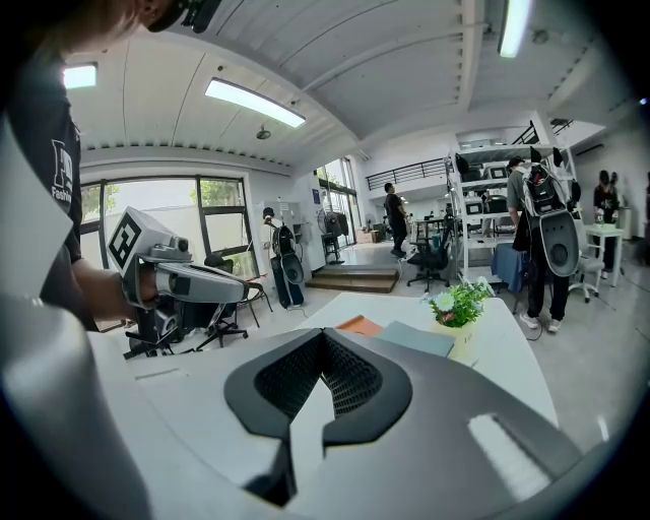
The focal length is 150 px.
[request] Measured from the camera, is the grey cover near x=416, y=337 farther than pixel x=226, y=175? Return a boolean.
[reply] false
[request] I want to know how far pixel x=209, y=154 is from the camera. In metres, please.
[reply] 1.994m
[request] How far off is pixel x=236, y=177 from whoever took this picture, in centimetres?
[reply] 274.8cm
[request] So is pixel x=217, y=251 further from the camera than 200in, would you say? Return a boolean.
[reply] false
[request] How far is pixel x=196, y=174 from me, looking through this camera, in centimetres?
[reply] 209.7cm
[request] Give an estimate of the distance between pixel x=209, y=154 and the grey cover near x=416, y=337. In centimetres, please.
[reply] 337.8cm
